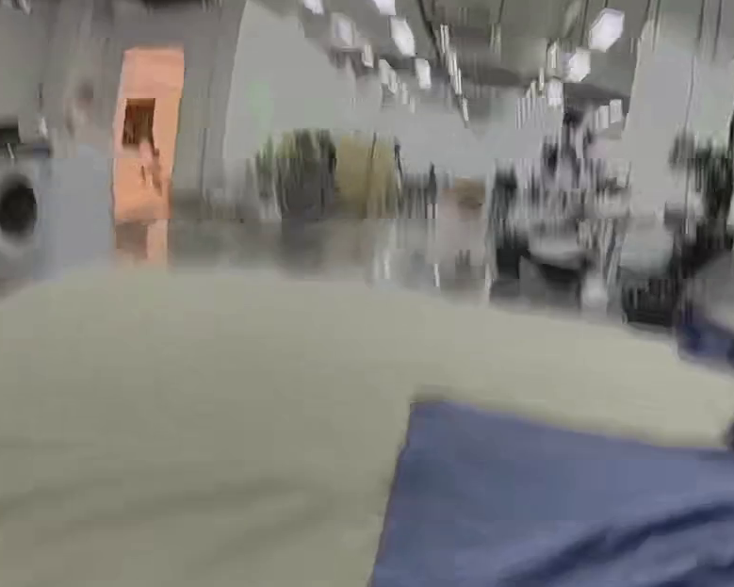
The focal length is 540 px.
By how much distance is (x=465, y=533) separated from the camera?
14.57 inches

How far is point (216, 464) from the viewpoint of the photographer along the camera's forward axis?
435 mm

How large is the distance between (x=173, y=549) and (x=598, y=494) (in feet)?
1.208

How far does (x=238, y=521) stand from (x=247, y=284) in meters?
0.743

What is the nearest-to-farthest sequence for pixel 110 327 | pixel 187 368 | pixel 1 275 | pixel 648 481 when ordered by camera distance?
pixel 648 481 < pixel 187 368 < pixel 110 327 < pixel 1 275

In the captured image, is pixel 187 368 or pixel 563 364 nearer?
pixel 187 368

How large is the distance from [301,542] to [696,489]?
39.8 centimetres

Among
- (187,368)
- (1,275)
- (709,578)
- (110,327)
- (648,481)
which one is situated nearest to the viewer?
(709,578)

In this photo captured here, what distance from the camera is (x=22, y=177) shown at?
2.675m

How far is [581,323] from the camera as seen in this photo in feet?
3.542

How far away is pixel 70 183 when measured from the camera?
104.08 inches

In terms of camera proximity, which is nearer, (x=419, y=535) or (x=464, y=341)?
(x=419, y=535)

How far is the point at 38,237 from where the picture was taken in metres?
2.732

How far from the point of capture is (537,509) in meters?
0.407

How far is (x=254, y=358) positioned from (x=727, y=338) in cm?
106.2

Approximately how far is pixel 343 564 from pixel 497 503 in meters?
0.151

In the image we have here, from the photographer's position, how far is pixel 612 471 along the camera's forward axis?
0.478 meters

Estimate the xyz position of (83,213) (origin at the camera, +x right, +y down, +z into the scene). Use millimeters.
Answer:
(-1556, -491, 2727)

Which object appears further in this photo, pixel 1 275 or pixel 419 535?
pixel 1 275

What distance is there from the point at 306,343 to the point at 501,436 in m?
0.328

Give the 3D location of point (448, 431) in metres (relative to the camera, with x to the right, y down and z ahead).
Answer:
(0.084, 0.142, 0.536)

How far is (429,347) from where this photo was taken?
0.797 meters

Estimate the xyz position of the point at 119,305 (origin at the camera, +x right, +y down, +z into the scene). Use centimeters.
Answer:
(-42.2, 0.6, 86.3)
